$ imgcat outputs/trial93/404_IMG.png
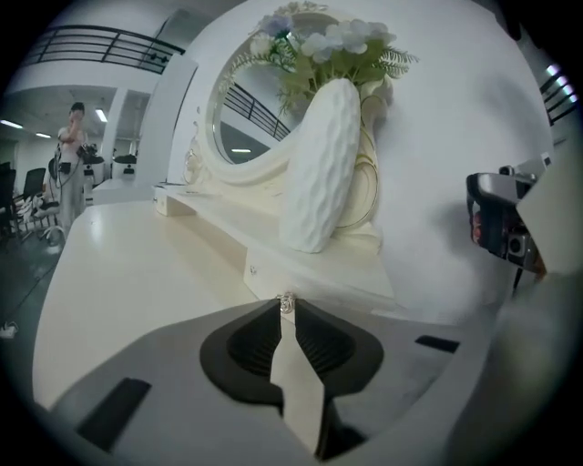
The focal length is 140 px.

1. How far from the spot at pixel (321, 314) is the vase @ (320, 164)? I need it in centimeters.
Somewhere around 12 centimeters.
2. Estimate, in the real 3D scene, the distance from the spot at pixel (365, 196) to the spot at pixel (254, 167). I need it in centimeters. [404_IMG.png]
The distance is about 23 centimeters.
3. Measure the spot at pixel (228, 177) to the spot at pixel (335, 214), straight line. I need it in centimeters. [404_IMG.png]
Roughly 31 centimeters.
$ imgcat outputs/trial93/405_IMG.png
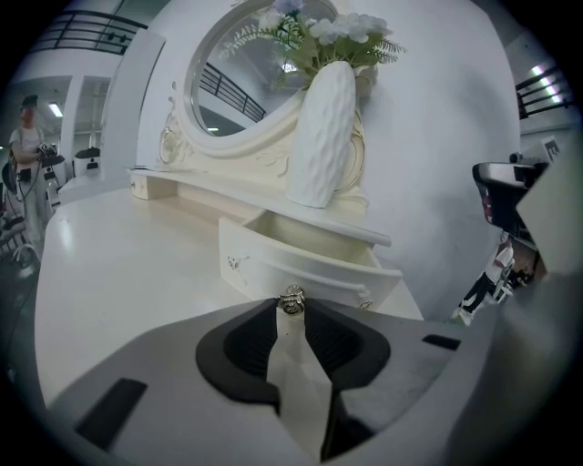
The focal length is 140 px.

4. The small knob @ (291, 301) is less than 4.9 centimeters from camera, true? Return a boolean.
false
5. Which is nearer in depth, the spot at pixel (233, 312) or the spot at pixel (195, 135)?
The spot at pixel (233, 312), by the look of it.
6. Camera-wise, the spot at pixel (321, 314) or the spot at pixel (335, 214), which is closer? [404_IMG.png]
I'd say the spot at pixel (321, 314).
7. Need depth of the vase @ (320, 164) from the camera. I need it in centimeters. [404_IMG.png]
12 centimeters, roughly.
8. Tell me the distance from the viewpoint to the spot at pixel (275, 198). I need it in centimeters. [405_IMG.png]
17 centimeters or so.
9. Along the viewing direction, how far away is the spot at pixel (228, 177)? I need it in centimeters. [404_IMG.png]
Maybe 32 centimeters.
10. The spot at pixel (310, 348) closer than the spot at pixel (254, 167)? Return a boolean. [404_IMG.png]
true
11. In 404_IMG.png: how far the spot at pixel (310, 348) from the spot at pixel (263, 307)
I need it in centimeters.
I'd say 5 centimeters.
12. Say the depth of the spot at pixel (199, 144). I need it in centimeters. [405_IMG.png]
That's 29 centimeters.
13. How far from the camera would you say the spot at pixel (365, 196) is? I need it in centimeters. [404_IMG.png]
It's 20 centimeters away.
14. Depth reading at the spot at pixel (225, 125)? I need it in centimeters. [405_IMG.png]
The camera is 30 centimeters from the spot at pixel (225, 125).
